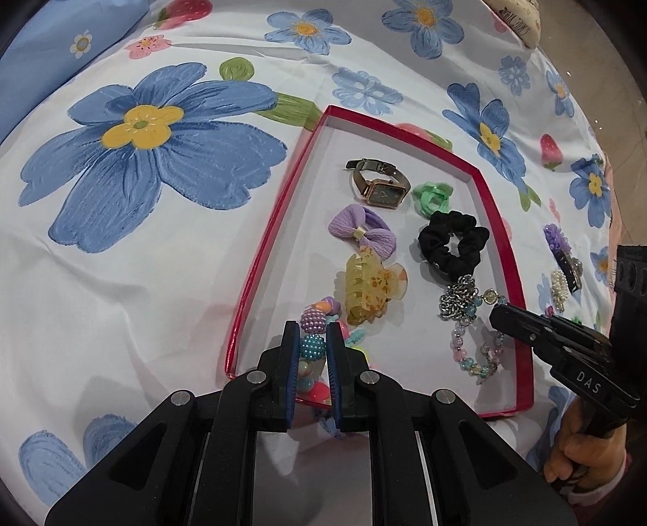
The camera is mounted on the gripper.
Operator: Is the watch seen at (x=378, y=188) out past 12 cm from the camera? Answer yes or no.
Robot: Yes.
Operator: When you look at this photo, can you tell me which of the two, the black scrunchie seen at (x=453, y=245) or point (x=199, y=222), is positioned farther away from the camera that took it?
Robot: the black scrunchie seen at (x=453, y=245)
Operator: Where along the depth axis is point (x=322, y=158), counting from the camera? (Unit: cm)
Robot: It's 21.7 cm away.
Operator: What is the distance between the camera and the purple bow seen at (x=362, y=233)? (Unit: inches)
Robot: Around 6.8 in.
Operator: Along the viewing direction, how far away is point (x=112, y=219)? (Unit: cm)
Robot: Somewhere near 12.4 cm.
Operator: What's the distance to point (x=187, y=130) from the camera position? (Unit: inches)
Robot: Its depth is about 7.1 in.
